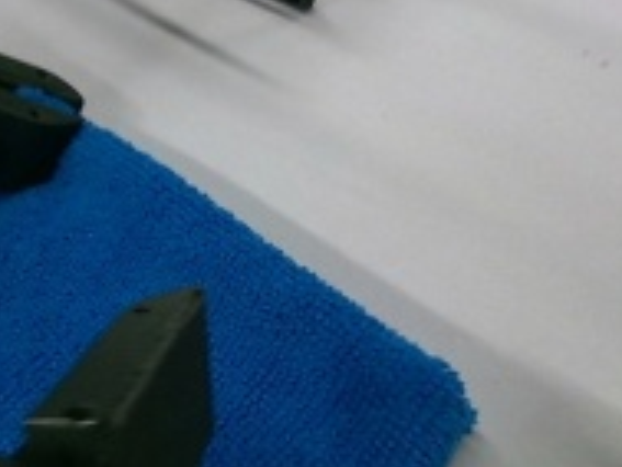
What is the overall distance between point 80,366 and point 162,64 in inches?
6.01

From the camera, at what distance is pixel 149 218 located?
0.517ft

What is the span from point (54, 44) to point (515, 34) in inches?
5.60

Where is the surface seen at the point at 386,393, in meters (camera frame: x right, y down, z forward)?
(0.013, 0.027, 0.117)

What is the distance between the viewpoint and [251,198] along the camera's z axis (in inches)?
6.86

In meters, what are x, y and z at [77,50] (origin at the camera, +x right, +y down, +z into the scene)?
(-0.071, -0.055, 0.229)

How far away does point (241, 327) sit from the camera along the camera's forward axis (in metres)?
0.135

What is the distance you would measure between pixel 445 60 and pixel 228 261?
82 mm

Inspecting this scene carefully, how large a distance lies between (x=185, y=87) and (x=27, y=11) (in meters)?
0.081

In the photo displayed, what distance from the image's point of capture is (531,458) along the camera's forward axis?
0.121m

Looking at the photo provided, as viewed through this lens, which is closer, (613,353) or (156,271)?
(613,353)

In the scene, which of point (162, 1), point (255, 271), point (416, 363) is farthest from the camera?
point (162, 1)

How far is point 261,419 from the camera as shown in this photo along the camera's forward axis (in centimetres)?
12.0

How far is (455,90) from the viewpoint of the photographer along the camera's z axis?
0.178 m

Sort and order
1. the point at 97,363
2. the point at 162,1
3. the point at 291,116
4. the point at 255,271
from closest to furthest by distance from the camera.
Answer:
the point at 97,363 → the point at 255,271 → the point at 291,116 → the point at 162,1

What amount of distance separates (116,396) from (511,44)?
0.482ft

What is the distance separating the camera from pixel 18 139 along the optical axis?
17.3 centimetres

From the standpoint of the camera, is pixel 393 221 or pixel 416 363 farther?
pixel 393 221

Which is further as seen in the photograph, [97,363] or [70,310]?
[70,310]

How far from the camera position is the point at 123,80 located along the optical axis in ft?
0.704

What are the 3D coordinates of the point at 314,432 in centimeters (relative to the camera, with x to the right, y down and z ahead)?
(0.1, 3.3, 11.8)

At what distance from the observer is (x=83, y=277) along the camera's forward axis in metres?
0.156
